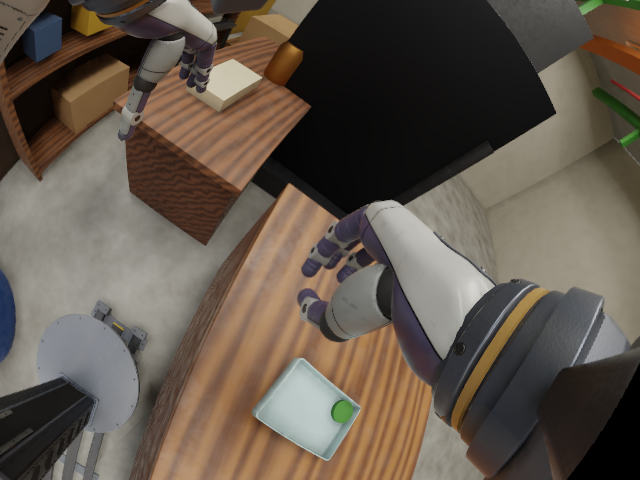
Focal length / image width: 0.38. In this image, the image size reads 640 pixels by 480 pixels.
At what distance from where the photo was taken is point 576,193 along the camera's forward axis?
307.0 cm

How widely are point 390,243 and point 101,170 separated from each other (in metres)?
1.562

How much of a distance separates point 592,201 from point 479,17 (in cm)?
538.3

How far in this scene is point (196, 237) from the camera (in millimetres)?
1157

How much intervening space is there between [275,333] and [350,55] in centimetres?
110.8

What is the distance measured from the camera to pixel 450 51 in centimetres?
69.6

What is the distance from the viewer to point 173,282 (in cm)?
103.5

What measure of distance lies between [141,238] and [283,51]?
1141mm

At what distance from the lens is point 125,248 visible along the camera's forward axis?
36.72 inches

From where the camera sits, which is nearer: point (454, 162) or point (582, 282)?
point (454, 162)

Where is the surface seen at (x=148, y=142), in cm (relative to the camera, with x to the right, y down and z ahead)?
(-63.9, -36.3, 69.7)

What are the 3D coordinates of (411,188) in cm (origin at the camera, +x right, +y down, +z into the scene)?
(52.8, -29.7, 131.5)

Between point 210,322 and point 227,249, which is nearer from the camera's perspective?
point 210,322

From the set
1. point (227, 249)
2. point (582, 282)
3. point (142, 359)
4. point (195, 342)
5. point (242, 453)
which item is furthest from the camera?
point (582, 282)

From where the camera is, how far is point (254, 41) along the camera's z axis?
110.5 cm

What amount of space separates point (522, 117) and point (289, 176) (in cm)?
137.5

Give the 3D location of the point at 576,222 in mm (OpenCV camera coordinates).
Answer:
(5164, -352, 2914)

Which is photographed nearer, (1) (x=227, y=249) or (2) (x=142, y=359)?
(2) (x=142, y=359)

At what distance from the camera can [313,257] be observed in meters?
0.190

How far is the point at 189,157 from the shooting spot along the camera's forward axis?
2.145 feet

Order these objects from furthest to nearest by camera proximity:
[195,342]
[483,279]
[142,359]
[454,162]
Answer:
1. [454,162]
2. [142,359]
3. [195,342]
4. [483,279]

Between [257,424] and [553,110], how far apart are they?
1.601 metres

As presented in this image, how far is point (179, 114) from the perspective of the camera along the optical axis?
66.3 cm
